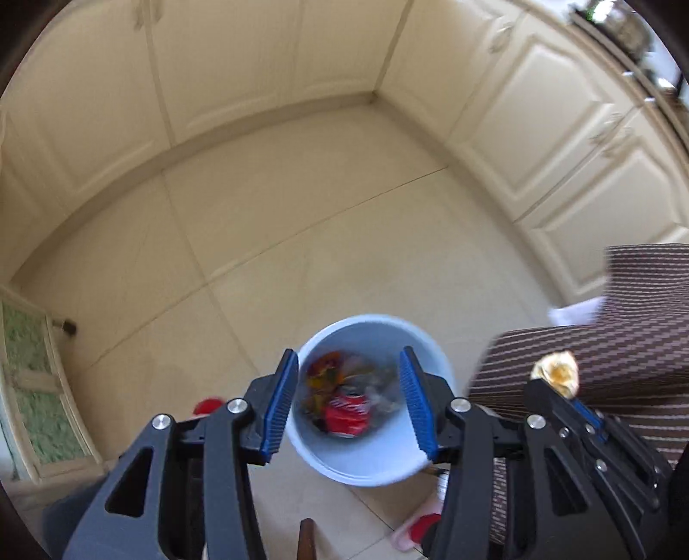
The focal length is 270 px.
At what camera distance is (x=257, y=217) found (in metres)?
0.681

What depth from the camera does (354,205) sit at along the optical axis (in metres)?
0.763

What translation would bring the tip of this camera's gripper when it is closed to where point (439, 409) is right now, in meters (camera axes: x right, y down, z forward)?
(0.030, 0.005, -0.054)

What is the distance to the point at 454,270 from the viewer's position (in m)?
0.759

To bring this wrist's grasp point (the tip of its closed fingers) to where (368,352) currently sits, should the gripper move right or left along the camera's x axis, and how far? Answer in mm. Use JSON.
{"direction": "right", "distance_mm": 41}

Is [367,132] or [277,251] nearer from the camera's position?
[277,251]

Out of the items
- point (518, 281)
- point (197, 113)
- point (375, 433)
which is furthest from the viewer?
point (518, 281)

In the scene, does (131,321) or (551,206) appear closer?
(131,321)

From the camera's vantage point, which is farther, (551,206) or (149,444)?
(551,206)

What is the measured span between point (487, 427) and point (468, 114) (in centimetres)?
98.3

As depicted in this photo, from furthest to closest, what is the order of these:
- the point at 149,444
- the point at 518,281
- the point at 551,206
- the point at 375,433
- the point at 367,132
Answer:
the point at 367,132
the point at 518,281
the point at 551,206
the point at 375,433
the point at 149,444

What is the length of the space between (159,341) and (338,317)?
450 mm

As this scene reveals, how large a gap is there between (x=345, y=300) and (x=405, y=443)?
366 mm

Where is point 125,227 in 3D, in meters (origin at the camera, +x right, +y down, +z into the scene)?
(-0.669, -0.182, 0.578)

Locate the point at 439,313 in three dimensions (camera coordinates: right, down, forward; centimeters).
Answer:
(25.3, 7.0, 69.5)

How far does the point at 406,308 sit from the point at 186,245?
2.001 ft

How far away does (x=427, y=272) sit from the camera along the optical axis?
734 millimetres

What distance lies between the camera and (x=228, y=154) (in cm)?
74.2

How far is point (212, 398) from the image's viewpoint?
0.499 metres

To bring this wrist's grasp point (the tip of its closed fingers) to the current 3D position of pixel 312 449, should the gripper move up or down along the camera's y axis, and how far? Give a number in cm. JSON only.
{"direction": "down", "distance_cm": 20.6}

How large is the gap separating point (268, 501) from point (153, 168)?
3.280 feet

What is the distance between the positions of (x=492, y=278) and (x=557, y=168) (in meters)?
0.433

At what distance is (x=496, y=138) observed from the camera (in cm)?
67.9

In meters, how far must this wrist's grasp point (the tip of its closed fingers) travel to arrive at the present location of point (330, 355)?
0.427

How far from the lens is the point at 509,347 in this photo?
0.314m

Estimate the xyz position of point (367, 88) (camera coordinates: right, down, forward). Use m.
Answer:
(0.090, -0.859, 0.902)

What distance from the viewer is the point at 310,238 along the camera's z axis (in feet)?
2.266
